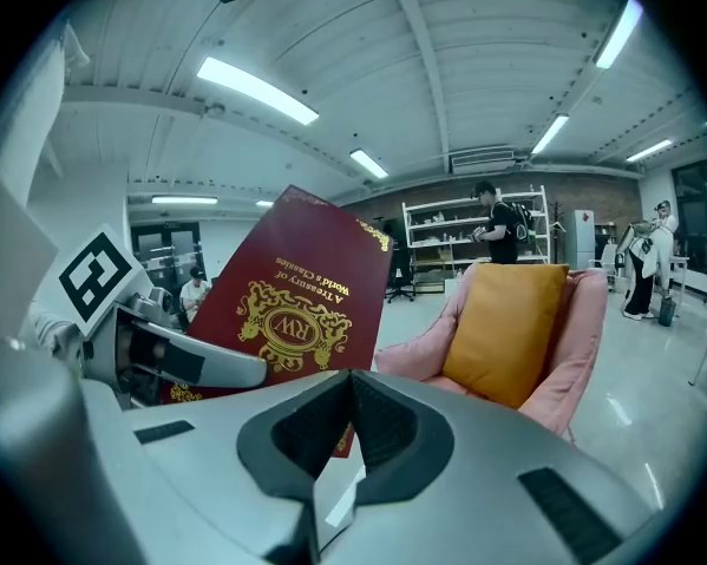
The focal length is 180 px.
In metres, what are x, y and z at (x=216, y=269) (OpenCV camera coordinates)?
(-3.815, -0.384, 4.284)

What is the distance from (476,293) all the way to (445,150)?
3187 millimetres

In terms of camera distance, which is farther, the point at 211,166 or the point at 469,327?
the point at 211,166

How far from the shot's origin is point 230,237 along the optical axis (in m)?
4.605

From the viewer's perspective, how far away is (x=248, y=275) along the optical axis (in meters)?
0.148

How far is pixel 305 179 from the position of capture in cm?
362.9

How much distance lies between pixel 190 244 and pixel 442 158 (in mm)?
6312

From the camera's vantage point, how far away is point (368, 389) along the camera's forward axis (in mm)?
86

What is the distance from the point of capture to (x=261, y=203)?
3770mm

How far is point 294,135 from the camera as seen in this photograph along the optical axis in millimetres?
2105

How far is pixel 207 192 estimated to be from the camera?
2.761 meters

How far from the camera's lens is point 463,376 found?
22.03 inches

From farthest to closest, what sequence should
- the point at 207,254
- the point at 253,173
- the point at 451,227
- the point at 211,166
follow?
the point at 207,254
the point at 451,227
the point at 253,173
the point at 211,166

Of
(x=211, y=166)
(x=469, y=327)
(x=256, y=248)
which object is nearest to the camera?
(x=256, y=248)

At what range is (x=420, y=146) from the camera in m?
2.656

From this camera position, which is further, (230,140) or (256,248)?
(230,140)

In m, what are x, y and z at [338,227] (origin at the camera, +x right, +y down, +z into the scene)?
(-0.018, -0.067, 0.210)

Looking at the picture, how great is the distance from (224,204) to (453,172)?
539.9cm

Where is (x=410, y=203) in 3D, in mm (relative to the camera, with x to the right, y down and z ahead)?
(1313, -1844, 3879)

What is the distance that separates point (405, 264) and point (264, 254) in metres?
3.026

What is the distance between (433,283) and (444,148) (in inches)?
97.87

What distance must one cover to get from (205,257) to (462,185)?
6.595m

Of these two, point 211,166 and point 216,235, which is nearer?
point 211,166
